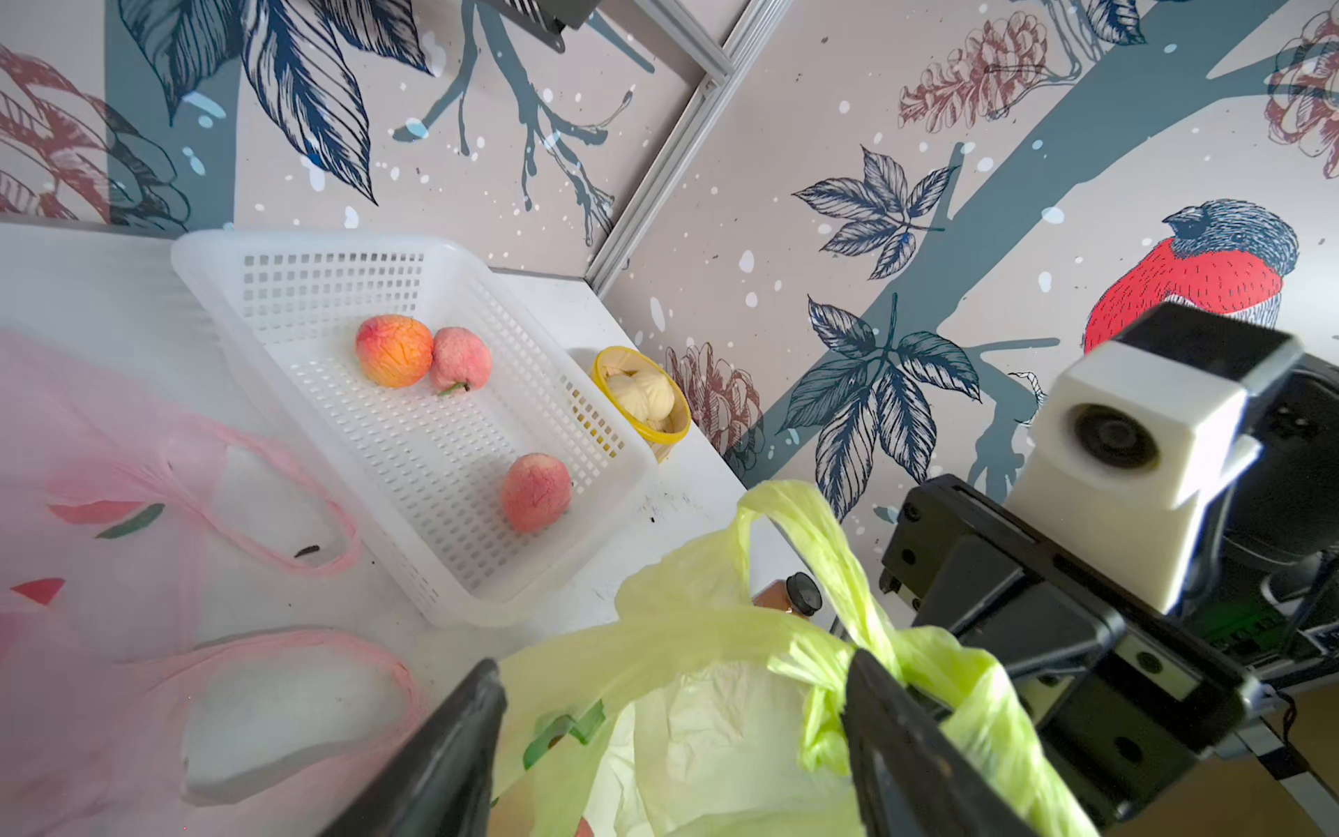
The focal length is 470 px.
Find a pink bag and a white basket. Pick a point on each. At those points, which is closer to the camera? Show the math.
Pink bag: pixel (114, 466), depth ≈ 29.8 cm
White basket: pixel (411, 455), depth ≈ 44.0 cm
Depths: 29.8 < 44.0
Closer: pink bag
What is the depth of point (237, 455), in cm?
35.4
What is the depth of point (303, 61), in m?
0.458
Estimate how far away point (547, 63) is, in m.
0.624
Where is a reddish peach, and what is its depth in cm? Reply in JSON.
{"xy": [462, 358], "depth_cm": 48.1}
